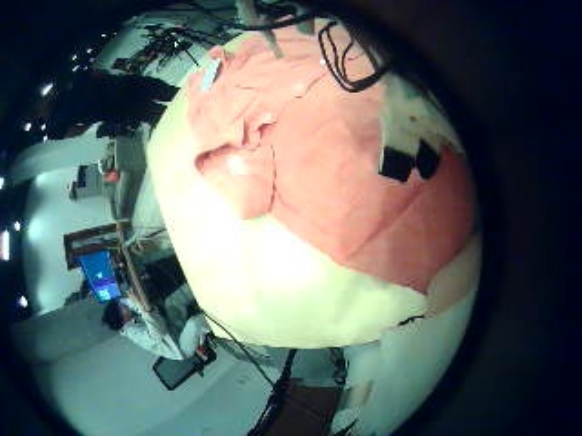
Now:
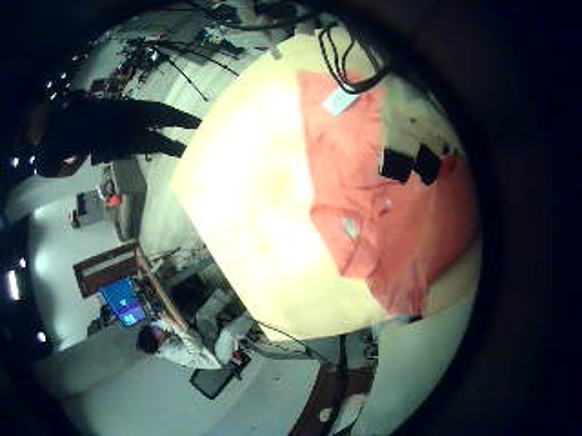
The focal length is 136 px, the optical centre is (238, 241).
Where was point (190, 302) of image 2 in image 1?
[164, 286]
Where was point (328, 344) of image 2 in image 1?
[290, 356]
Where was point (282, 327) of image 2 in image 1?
[226, 322]
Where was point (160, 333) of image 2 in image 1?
[126, 311]
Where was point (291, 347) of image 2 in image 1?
[260, 352]
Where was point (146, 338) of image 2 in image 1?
[111, 314]
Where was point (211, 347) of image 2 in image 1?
[175, 336]
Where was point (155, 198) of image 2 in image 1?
[151, 179]
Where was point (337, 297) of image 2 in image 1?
[288, 291]
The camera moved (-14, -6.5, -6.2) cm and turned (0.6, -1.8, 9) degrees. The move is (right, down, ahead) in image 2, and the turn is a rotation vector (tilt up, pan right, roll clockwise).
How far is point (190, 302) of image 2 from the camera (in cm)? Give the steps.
Match in image 1: (164, 286)
Lens distortion: too large to triangulate
Depth ≈ 185.5 cm
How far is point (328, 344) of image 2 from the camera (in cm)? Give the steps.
Match in image 1: (290, 356)
Lens distortion: too large to triangulate
Depth ≈ 49.5 cm
